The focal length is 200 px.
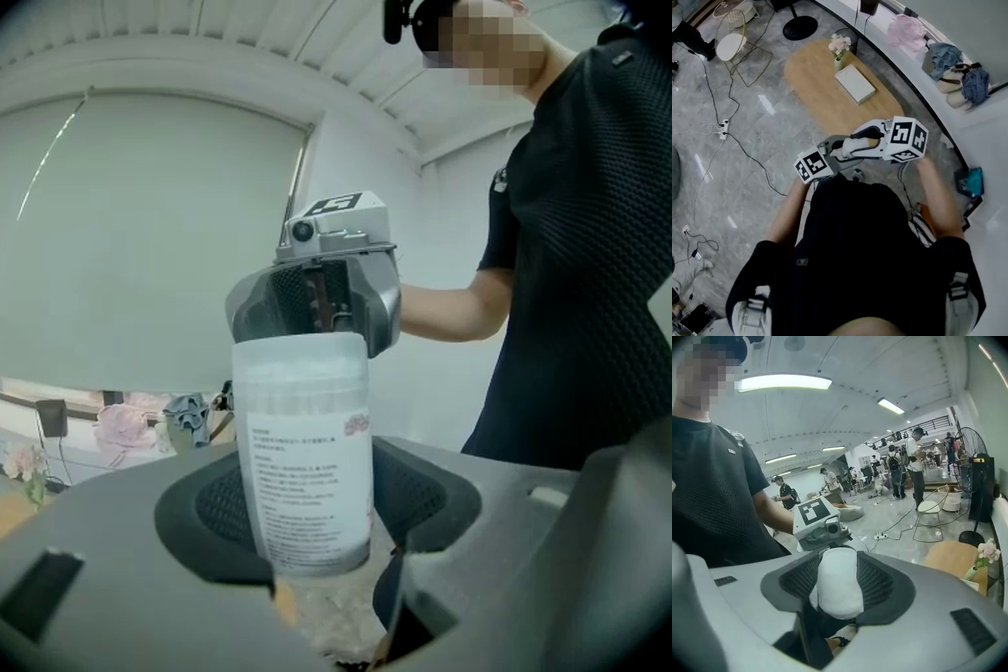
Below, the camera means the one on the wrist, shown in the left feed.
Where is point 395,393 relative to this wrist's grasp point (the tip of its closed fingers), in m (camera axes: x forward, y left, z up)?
(1.376, -0.466, -0.400)

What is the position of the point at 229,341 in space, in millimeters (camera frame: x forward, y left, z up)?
(1078, 632, -28)

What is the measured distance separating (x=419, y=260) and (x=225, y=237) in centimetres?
143.5

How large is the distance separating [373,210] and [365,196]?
0.043m

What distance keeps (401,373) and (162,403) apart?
172.7 centimetres

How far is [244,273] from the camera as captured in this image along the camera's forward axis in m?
1.078

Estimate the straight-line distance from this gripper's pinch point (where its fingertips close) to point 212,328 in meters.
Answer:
1.157

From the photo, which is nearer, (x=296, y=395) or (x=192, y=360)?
(x=296, y=395)

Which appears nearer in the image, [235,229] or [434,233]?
[235,229]

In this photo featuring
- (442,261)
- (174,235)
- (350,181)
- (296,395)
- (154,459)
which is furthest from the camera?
(442,261)

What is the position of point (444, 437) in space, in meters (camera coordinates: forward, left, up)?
(1.278, -0.802, -0.743)

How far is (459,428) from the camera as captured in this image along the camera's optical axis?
1212 millimetres

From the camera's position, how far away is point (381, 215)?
14.8cm

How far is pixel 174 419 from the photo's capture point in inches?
29.10

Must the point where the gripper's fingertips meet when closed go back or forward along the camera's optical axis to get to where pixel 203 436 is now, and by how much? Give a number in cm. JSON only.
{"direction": "forward", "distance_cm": 65.1}

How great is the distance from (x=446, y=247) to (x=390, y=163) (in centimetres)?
82.8

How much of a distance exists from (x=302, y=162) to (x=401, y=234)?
0.896 meters

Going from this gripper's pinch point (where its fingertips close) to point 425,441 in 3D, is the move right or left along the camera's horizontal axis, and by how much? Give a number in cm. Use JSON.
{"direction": "right", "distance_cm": 70.9}

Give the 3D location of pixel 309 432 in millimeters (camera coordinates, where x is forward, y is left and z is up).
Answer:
(66, 9, -34)

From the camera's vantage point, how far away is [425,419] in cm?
141.5

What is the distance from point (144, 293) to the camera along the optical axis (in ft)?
2.587

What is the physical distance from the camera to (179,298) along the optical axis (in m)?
0.898

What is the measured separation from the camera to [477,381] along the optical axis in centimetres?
117.4

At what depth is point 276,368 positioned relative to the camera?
0.069m

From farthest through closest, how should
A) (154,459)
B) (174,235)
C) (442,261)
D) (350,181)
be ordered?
1. (442,261)
2. (350,181)
3. (174,235)
4. (154,459)

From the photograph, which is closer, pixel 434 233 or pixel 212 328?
pixel 212 328

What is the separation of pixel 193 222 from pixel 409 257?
4.880 feet
